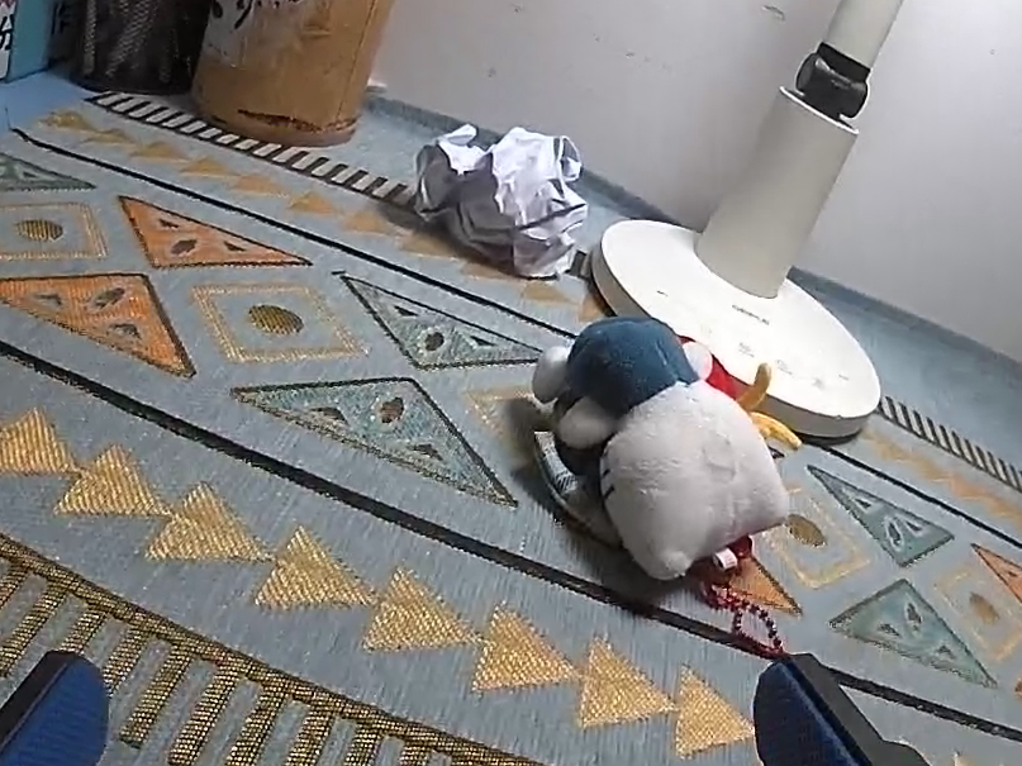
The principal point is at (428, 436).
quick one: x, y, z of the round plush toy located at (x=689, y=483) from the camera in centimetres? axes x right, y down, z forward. (6.9, 1.3, 19.6)
